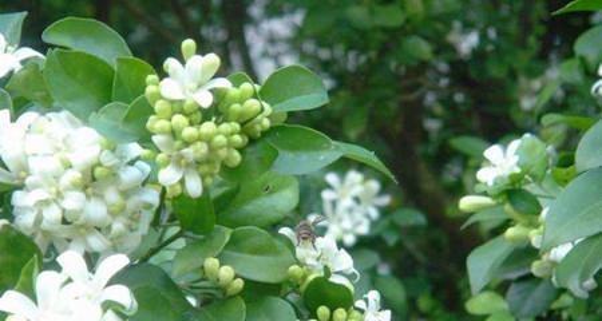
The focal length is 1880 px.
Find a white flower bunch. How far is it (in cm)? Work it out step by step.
Position in the image: (324, 257)
Edge pixels: (278, 230), (357, 277)
Apparent size = √((357 - 278)² + (277 - 230)²) = 92 px
Real size ≈ 3.6 cm
Depth = focal length × real size / apparent size = 1880 × 3.6 / 92 = 73.6 cm
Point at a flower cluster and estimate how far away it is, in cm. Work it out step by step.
Position in the image: (201, 121)
Edge pixels: (190, 195), (209, 54)
Apparent size = √((209 - 190)² + (195 - 54)²) = 142 px
Real size ≈ 5.2 cm
Depth = focal length × real size / apparent size = 1880 × 5.2 / 142 = 68.8 cm
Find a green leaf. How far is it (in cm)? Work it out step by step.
Position in the image: (87, 38)
Edge pixels: (46, 28), (130, 51)
Apparent size = √((130 - 46)² + (51 - 28)²) = 87 px
Real size ≈ 3.4 cm
Depth = focal length × real size / apparent size = 1880 × 3.4 / 87 = 73.5 cm
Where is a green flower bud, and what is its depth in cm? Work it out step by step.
Position in the image: (475, 203)
Edge pixels: (458, 205), (495, 202)
Apparent size = √((495 - 458)² + (205 - 202)²) = 37 px
Real size ≈ 1.8 cm
Depth = focal length × real size / apparent size = 1880 × 1.8 / 37 = 91.5 cm
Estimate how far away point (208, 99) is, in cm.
67.4
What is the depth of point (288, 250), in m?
0.722
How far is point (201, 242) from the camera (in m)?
0.707
